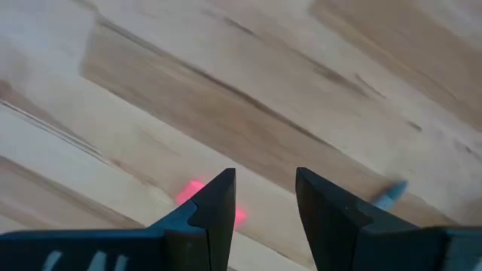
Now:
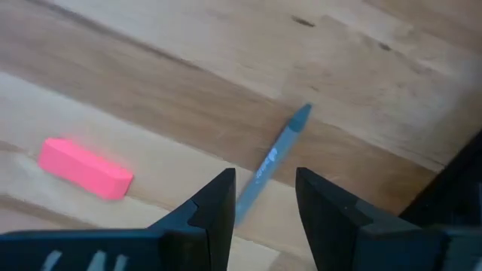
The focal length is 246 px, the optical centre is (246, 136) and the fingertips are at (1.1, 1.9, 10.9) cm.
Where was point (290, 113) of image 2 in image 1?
[389, 184]
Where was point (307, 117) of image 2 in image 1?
[403, 190]
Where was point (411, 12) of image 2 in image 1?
out of view
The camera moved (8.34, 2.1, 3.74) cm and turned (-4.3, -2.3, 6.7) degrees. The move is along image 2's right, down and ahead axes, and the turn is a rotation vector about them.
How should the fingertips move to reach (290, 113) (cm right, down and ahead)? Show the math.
Same point in image 1: (389, 184)
Lens distortion: small
With the camera's turn undone = (389, 184) rotated by (4.3, 2.3, -6.7) degrees = (405, 148)
Disparity in x = 405 - 290 = 115 px
Pixels from centre = 405 - 246 = 159 px
Depth = (focal length × move right - pixels from centre × move ahead) / disparity = (246 × 8.34 - 159 × 3.74) / 115 = (2051.64 - 594.66) / 115 = 1456.98 / 115 = 12.7 cm
Right of the camera = (x - centre x) × depth / focal length = (290 - 246) × 12.7 / 246 = 2.3 cm
Down from the camera = (y - centre y) × depth / focal length = (113 - 136) × 12.7 / 246 = -1.2 cm
From the fingertips = (right, down, depth) - fingertips = (2.3, -1.2, 12.7) - (1.1, 1.9, 10.9) = (1.2, -3.1, 1.8) cm
Between the fingers? no
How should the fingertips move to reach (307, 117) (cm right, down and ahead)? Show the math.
Same point in image 1: (403, 190)
Lens distortion: small
With the camera's turn undone = (403, 190) rotated by (4.3, 2.3, -6.7) degrees = (420, 153)
Disparity in x = 420 - 307 = 113 px
Pixels from centre = 420 - 246 = 174 px
Depth = (focal length × move right - pixels from centre × move ahead) / disparity = (246 × 8.34 - 174 × 3.74) / 113 = (2051.64 - 650.76) / 113 = 1400.88 / 113 = 12.4 cm
Right of the camera = (x - centre x) × depth / focal length = (307 - 246) × 12.4 / 246 = 3.1 cm
Down from the camera = (y - centre y) × depth / focal length = (117 - 136) × 12.4 / 246 = -1.0 cm
From the fingertips = (right, down, depth) - fingertips = (3.1, -1.0, 12.4) - (1.1, 1.9, 10.9) = (2.0, -2.9, 1.5) cm
Between the fingers? no
